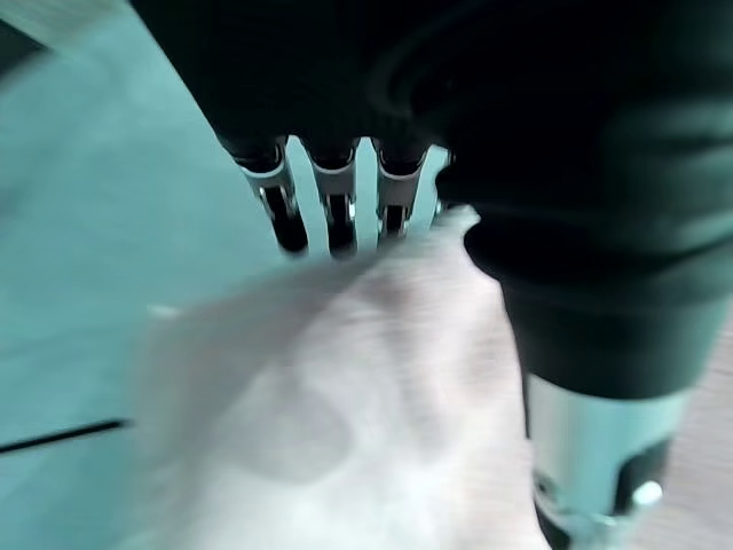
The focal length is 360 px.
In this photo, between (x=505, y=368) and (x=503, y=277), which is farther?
(x=505, y=368)

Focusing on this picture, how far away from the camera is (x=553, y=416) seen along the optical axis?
2.95 inches

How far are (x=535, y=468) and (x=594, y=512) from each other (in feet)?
0.048

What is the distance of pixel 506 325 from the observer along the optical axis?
0.170 m

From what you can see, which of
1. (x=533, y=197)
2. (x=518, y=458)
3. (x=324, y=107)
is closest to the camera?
(x=533, y=197)

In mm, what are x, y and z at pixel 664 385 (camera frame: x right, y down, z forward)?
(50, 15, 61)

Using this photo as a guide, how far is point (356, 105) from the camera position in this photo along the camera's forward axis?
2.99 inches

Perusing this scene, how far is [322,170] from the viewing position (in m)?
0.141

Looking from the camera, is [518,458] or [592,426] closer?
[592,426]

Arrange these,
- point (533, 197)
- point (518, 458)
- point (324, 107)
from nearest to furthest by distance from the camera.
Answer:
point (533, 197)
point (324, 107)
point (518, 458)

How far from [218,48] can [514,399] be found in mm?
174

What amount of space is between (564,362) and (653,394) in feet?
0.048

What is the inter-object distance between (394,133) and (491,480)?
0.522 ft

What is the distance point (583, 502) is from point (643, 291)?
0.059 m

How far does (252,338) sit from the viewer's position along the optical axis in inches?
8.43

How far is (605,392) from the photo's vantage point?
0.064 m

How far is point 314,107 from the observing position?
0.077 m

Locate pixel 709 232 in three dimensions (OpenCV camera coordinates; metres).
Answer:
(0.046, -0.009, 0.049)

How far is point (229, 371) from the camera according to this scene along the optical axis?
21.3 cm

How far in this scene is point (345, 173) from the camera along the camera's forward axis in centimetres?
14.2

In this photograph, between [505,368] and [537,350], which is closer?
[537,350]

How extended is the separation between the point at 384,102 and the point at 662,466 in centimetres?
9.5

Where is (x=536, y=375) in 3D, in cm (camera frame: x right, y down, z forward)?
(3.4, 1.6, 7.4)
